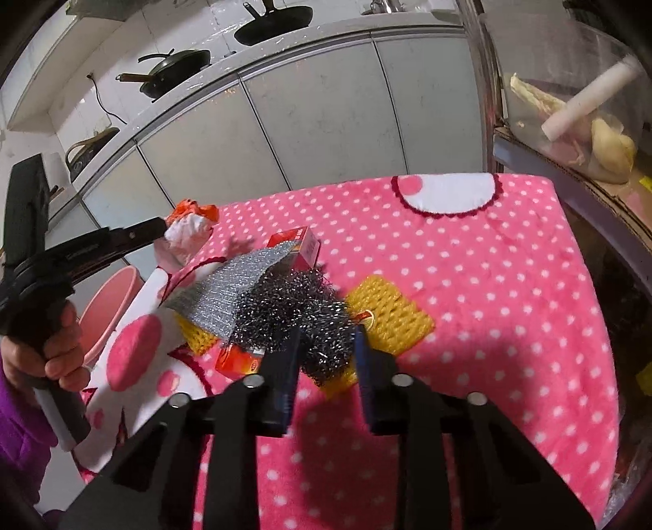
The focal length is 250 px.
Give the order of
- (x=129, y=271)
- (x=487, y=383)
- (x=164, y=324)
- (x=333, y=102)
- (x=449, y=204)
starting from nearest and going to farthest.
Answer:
(x=487, y=383) → (x=449, y=204) → (x=164, y=324) → (x=129, y=271) → (x=333, y=102)

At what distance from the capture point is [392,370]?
86 millimetres

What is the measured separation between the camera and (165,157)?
61.9 centimetres

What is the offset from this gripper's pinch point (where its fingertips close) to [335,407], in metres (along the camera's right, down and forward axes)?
(0.004, 0.043, 0.001)

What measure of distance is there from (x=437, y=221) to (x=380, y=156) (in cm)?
62.9

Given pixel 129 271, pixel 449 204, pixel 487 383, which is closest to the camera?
pixel 487 383

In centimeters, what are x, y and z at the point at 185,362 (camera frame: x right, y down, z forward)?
(-12.5, 8.2, 18.6)

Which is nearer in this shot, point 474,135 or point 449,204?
point 449,204

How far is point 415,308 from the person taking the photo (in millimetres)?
148

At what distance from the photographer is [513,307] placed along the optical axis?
0.130 metres

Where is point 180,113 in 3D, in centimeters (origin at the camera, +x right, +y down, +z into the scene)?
(-43.4, -46.2, 54.2)

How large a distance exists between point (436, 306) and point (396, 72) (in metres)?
0.740

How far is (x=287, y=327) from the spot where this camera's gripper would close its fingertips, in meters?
0.023

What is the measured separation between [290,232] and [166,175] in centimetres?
71.4

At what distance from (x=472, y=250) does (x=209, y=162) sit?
2.488 ft

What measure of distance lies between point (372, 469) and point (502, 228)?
0.202 meters

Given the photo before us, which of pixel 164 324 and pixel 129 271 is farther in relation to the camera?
pixel 129 271

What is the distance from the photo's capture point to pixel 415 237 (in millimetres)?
203

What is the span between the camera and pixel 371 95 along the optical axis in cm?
60.2

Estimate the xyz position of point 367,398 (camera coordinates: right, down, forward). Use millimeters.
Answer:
(13, 42, 73)

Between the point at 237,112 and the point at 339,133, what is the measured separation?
31.2 centimetres

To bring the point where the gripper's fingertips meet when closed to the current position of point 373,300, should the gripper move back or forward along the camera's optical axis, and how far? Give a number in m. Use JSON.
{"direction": "forward", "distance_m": 0.029}

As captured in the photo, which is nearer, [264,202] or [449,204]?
[449,204]

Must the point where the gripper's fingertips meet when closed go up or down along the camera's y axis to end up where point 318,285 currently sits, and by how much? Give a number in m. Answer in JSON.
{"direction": "up", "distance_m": 0.027}

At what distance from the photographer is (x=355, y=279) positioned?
194mm

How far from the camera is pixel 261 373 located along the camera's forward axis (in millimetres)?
84

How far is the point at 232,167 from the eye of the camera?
695mm
